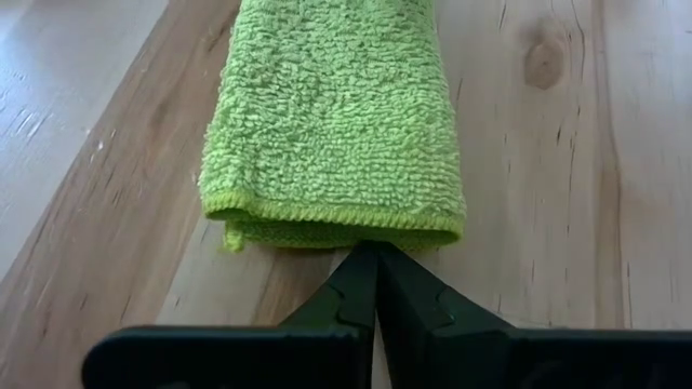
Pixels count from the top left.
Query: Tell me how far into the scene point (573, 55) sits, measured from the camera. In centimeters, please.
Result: 15.3
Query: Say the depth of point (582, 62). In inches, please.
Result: 6.0
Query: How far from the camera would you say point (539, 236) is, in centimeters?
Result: 12.1
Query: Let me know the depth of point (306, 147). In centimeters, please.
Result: 9.3
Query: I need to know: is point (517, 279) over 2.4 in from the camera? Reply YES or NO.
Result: YES.
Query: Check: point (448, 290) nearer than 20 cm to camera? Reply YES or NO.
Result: YES.
